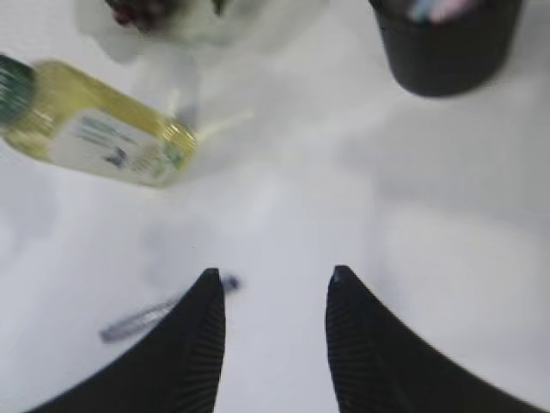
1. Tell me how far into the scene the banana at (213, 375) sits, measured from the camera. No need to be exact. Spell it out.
banana not visible
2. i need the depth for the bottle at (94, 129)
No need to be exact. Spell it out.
two hundred seventy-two millimetres
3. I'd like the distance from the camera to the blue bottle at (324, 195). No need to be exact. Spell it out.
not in view
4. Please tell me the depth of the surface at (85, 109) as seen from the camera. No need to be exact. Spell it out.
two hundred sixty-one millimetres
